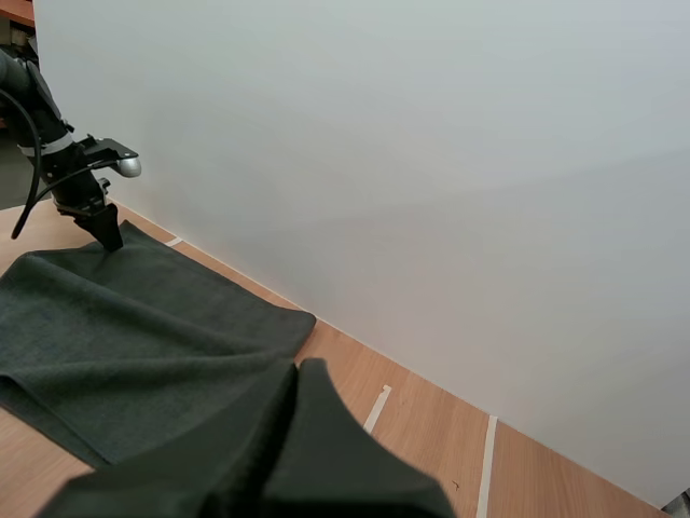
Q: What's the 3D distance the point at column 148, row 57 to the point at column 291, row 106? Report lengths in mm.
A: 257mm
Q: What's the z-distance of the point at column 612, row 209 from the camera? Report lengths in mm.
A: 475mm
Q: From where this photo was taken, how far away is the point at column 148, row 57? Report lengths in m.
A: 0.636m
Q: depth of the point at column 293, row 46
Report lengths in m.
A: 0.543m
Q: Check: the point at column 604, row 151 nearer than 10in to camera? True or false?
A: false
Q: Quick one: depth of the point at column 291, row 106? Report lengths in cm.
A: 57.7cm
